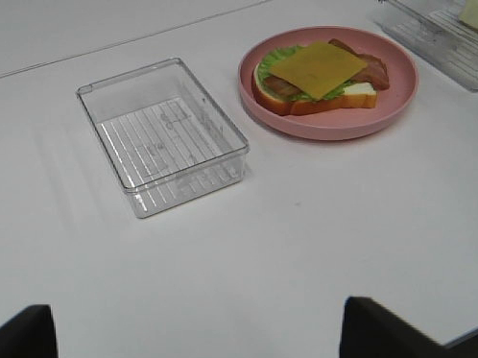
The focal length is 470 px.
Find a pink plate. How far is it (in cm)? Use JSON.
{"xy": [343, 124], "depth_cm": 54.1}
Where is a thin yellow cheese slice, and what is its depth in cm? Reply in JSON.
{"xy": [322, 66], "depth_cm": 57.0}
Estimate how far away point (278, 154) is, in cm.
52.6
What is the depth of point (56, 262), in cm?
45.0
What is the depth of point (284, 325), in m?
0.39
